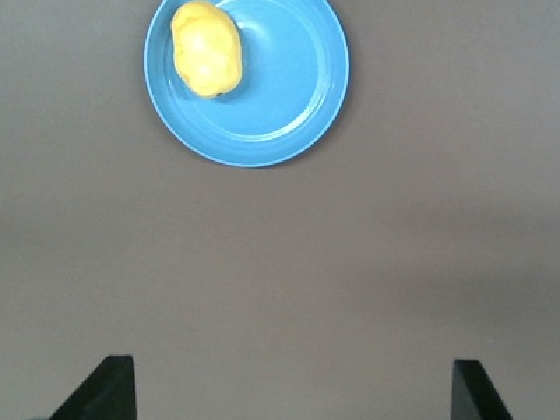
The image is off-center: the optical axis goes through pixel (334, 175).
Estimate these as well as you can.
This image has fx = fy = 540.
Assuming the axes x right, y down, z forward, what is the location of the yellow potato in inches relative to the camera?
-4.6, -5.1, 19.5
